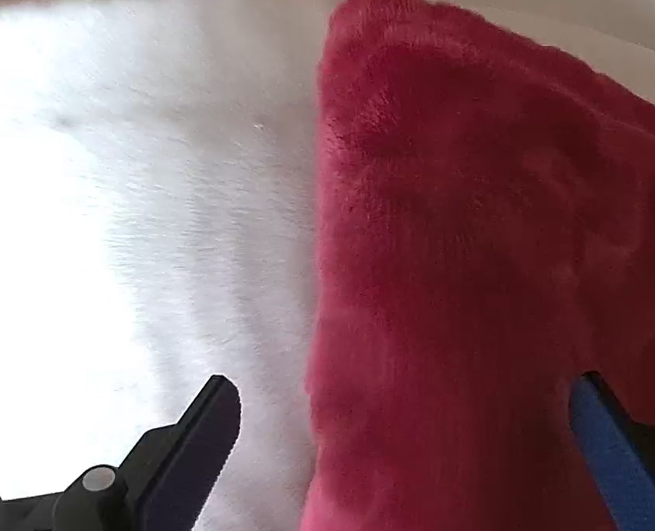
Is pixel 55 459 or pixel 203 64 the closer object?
pixel 55 459

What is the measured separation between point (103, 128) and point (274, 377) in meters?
0.181

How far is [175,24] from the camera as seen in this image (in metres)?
0.295

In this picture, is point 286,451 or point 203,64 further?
point 203,64

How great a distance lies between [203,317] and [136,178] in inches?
3.53

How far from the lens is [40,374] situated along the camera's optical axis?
0.766 ft

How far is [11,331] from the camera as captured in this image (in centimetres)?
23.7

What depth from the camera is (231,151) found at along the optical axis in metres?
0.265

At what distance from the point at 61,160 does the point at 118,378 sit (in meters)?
0.135

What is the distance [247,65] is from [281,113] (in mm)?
46

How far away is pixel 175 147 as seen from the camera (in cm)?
26.4

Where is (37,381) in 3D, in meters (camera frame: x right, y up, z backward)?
(-0.168, -0.065, -0.233)

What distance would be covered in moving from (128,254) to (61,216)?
0.053 m

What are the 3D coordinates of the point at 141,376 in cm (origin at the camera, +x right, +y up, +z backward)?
(-9.9, -5.7, -23.5)

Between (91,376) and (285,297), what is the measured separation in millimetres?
117

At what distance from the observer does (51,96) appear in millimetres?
273

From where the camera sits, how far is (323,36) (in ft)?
0.973

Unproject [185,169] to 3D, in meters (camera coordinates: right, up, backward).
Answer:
(-0.081, 0.053, -0.261)

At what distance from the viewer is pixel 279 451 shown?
228mm

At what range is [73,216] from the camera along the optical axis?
0.822 feet
